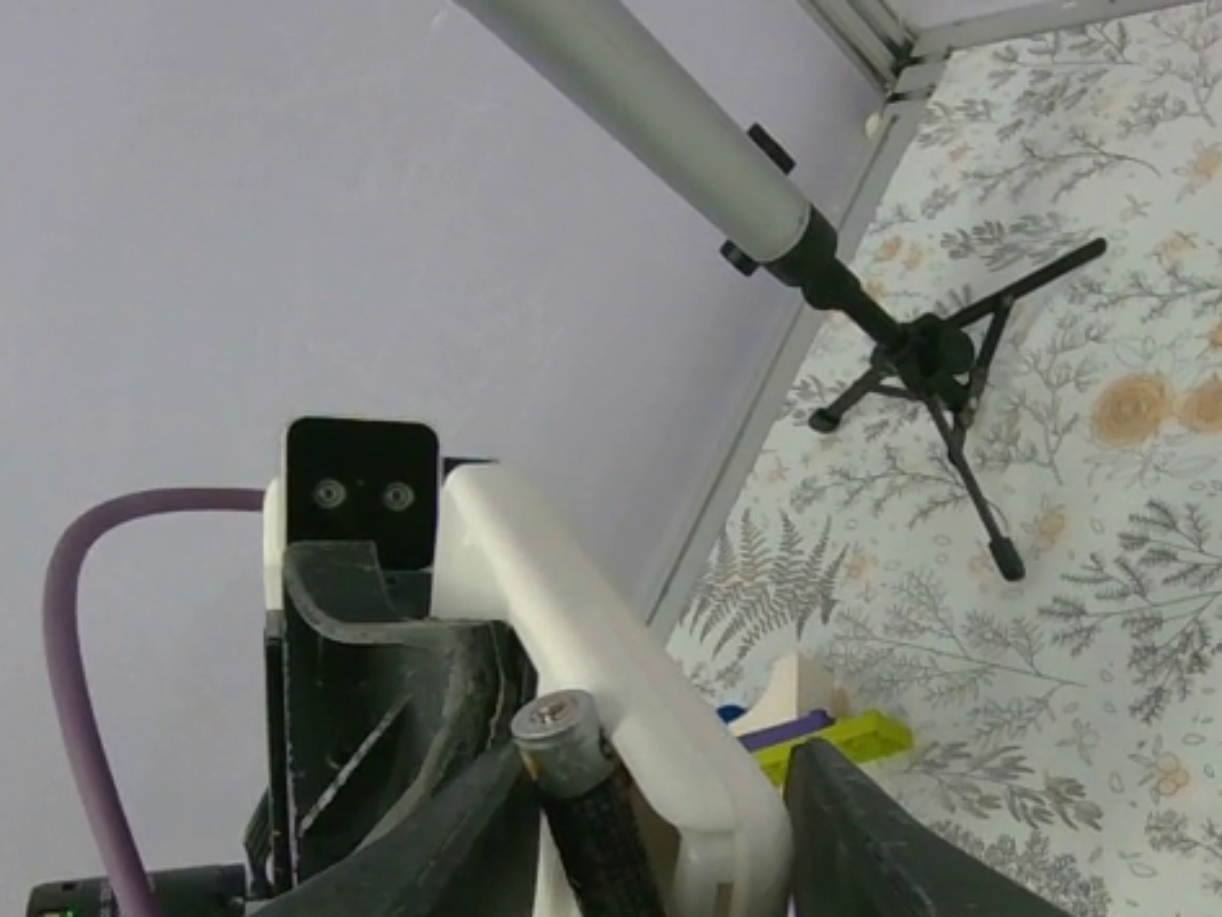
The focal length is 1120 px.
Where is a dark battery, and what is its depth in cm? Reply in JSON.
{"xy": [585, 783], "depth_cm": 12.6}
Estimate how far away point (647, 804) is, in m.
0.127
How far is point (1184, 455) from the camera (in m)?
0.506
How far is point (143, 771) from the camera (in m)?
0.655
